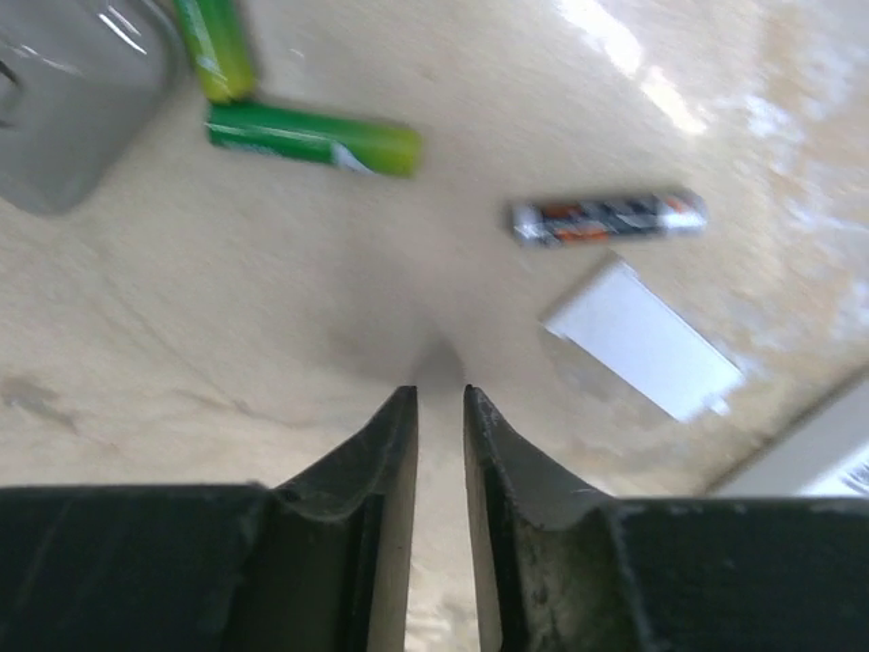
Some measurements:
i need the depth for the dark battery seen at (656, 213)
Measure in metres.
Looks like 0.125 metres.
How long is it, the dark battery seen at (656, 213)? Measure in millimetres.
It measures roughly 48 millimetres.
